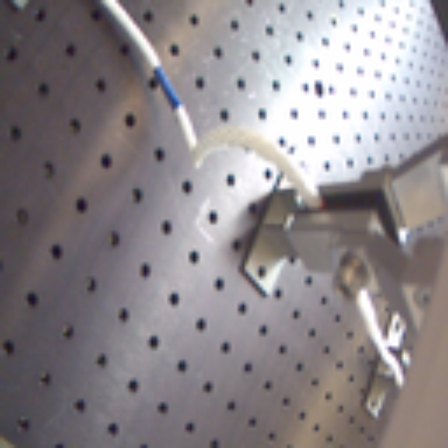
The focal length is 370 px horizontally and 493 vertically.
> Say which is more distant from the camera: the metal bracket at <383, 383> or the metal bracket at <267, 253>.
metal bracket at <383, 383>
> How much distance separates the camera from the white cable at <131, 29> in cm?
20.6
